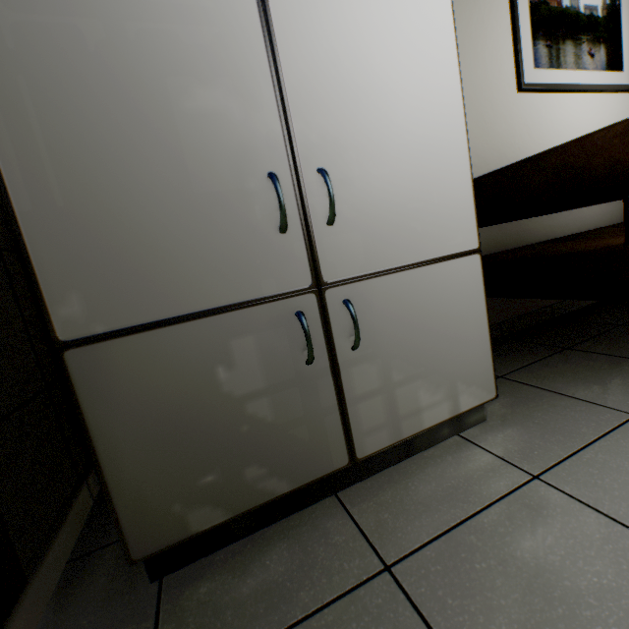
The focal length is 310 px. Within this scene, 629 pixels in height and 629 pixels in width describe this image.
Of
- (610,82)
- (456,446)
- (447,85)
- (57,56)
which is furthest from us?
(610,82)

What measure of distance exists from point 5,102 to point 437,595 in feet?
4.21

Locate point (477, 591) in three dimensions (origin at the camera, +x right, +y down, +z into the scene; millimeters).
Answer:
(327, 557, 633)

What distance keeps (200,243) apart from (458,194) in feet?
2.64

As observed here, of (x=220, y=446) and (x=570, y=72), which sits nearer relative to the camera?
(x=220, y=446)

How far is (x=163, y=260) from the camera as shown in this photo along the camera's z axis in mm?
712

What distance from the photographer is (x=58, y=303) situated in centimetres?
65

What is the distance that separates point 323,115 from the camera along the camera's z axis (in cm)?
82

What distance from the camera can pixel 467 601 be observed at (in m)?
0.62

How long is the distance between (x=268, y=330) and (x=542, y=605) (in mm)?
773

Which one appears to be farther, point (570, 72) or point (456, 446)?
point (570, 72)

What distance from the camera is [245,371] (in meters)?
0.80

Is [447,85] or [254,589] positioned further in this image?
[447,85]

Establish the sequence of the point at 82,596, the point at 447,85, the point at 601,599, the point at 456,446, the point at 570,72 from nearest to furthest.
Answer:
the point at 601,599, the point at 82,596, the point at 447,85, the point at 456,446, the point at 570,72

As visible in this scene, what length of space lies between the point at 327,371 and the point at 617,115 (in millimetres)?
3120

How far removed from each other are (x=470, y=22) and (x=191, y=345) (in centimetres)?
235

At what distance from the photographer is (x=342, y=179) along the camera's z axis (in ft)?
2.81

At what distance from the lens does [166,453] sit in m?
0.74

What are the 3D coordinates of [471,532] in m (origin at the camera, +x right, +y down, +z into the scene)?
(0.38, 0.53, 0.76)

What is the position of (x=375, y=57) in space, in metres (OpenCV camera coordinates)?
(0.17, -0.71, 0.87)

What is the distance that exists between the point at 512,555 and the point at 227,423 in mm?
706

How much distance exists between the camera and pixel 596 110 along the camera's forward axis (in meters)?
2.25

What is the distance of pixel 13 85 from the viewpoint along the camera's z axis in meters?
0.60
